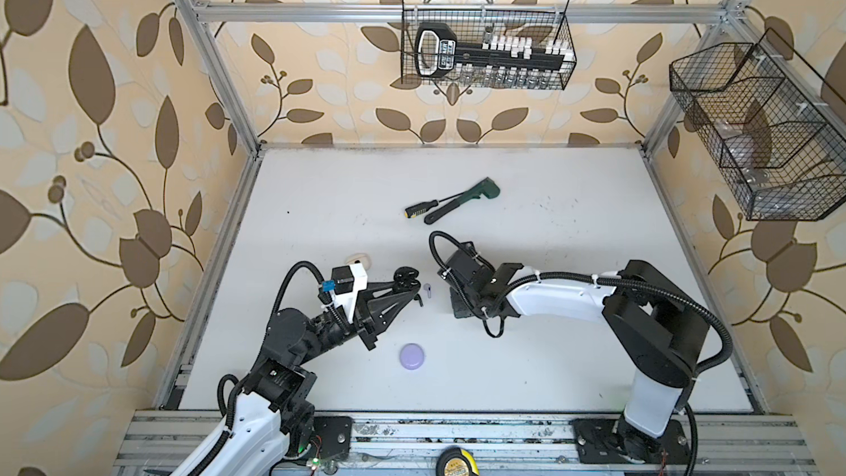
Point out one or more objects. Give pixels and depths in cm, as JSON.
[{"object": "purple round charging case", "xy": [412, 355], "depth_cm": 84.7}, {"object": "yellow black tape measure", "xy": [457, 468], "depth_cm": 69.5}, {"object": "green pipe wrench", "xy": [487, 188], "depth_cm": 110.9}, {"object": "black yellow screwdriver", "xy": [413, 210], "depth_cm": 105.2}]
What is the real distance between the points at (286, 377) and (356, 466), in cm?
25.3
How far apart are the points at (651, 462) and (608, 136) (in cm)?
84.0
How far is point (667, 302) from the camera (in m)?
0.50
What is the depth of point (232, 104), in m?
1.13
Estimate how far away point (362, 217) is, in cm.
106.8
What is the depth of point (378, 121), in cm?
119.5
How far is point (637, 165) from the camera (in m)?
1.20
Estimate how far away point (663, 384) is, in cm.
49.7
